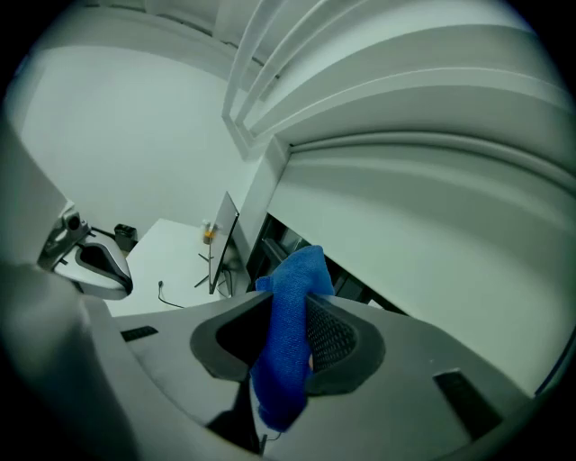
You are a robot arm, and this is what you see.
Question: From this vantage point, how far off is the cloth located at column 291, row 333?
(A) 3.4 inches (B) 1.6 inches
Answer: (A) 3.4 inches

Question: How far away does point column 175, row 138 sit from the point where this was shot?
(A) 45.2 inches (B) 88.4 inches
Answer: (A) 45.2 inches

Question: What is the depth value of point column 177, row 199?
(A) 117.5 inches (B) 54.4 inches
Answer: (B) 54.4 inches

